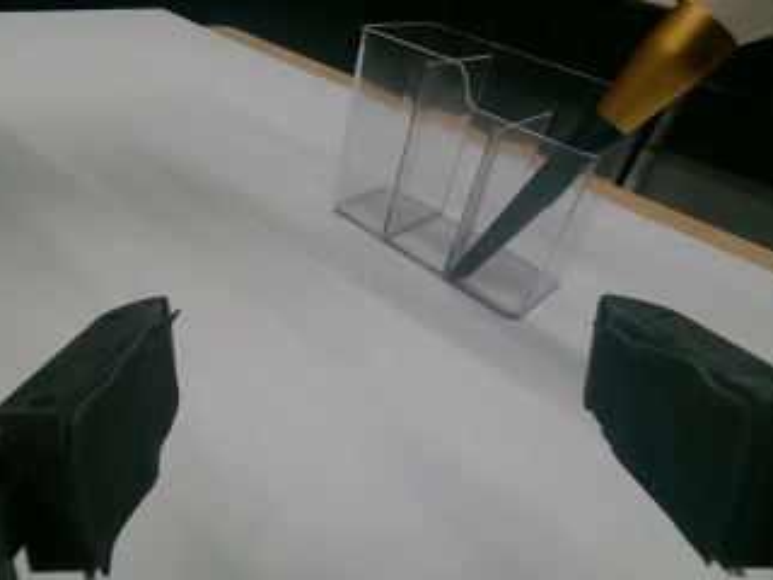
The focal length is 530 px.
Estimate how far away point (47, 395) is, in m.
0.063
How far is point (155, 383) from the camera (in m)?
0.084
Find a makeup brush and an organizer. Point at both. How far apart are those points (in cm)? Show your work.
Makeup brush: at (706, 27), depth ≈ 18.8 cm
Organizer: at (465, 109), depth ≈ 22.8 cm
Gap across the image ≈ 7.9 cm
Depth gap = 22.8 - 18.8 = 4.0 cm
Straight-line distance = √(gap across the image² + depth gap²) = √(7.9² + 4.0²) = 8.9 cm
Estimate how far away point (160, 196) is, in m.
0.295
